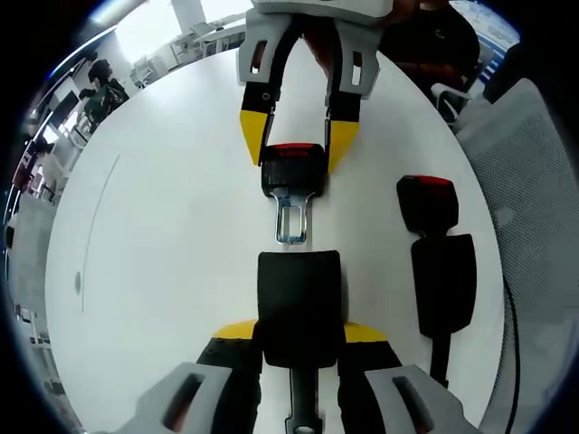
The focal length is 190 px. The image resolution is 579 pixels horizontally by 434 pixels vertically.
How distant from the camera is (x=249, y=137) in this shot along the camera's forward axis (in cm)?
13.1

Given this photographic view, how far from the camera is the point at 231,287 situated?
0.137 meters

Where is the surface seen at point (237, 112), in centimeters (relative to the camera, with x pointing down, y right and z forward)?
(-15.4, -8.0, 20.6)

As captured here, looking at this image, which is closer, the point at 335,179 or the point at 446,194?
the point at 446,194

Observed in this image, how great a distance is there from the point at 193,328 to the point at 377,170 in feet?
0.705

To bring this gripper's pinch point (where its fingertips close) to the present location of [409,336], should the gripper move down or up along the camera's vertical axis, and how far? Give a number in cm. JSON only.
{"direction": "down", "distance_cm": 2.4}

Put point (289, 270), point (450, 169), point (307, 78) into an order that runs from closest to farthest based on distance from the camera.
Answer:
point (289, 270), point (450, 169), point (307, 78)

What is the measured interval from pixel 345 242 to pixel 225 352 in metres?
0.110

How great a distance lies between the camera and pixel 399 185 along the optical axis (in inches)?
5.73

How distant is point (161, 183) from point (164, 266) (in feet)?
0.333

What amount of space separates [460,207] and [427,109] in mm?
171

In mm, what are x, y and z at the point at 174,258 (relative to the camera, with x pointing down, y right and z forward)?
(25, -114, 147)

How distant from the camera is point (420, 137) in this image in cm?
17.7

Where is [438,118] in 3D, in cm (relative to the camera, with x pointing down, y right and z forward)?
(-16.7, 20.7, 19.2)

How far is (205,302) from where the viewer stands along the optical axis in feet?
0.437

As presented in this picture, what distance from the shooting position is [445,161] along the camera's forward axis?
16.5 cm

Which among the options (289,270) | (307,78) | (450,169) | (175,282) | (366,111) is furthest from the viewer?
(307,78)

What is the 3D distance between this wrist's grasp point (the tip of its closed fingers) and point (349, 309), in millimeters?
34

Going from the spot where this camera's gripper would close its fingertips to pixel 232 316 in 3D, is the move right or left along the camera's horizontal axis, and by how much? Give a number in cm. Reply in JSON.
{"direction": "left", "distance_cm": 5.4}

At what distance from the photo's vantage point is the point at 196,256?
146 mm

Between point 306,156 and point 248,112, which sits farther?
point 306,156

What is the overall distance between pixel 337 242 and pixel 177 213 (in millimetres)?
152

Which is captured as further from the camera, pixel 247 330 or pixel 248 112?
pixel 248 112

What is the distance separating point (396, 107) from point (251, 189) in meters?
0.223

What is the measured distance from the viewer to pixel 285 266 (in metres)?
0.110

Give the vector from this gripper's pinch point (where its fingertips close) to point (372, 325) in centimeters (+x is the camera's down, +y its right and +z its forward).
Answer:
(1.1, 5.0, 0.5)

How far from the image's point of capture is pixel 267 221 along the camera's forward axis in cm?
15.2
